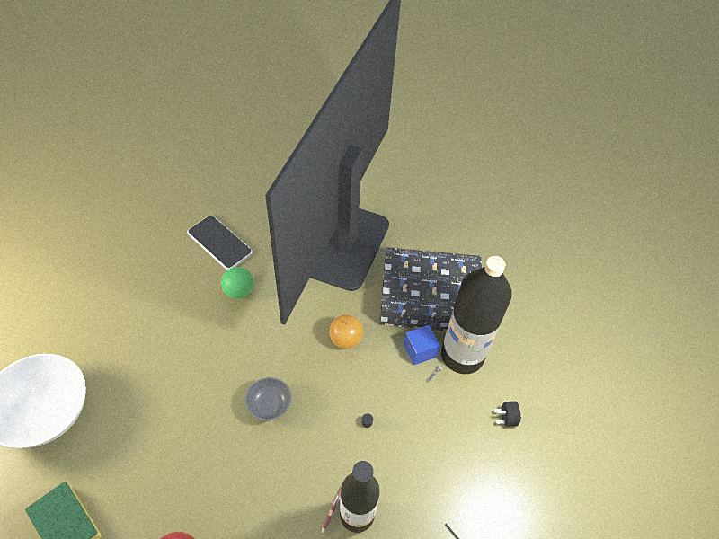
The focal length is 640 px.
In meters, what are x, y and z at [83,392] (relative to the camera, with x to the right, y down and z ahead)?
(-0.502, 0.223, 1.155)

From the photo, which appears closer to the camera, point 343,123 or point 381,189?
point 343,123

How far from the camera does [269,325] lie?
1.30 meters

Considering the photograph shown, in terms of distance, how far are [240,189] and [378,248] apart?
1.208ft

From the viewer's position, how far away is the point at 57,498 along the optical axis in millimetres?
1056

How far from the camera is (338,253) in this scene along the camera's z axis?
139.7 cm

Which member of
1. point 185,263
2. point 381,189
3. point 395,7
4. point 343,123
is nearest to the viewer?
point 343,123

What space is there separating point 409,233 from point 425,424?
457mm

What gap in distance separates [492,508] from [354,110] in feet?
2.46

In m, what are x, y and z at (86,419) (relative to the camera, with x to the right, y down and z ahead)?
(-0.501, 0.276, 1.167)

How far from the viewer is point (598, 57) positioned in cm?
186.2

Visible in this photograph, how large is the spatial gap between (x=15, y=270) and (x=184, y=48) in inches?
32.20

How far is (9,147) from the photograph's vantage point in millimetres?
1558

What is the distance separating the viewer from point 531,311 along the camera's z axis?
4.400 feet

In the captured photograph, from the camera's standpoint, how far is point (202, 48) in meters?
1.81

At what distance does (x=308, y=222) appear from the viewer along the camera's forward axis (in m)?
1.11

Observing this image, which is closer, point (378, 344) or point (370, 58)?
point (370, 58)

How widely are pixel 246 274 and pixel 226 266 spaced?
0.09m

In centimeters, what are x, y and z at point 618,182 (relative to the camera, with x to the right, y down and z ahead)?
(64.0, -21.4, 156.9)

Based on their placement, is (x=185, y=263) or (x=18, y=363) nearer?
(x=18, y=363)

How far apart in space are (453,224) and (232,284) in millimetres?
528

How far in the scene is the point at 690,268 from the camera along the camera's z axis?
1424 millimetres

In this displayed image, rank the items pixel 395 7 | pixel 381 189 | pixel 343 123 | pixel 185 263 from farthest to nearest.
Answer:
1. pixel 381 189
2. pixel 185 263
3. pixel 395 7
4. pixel 343 123
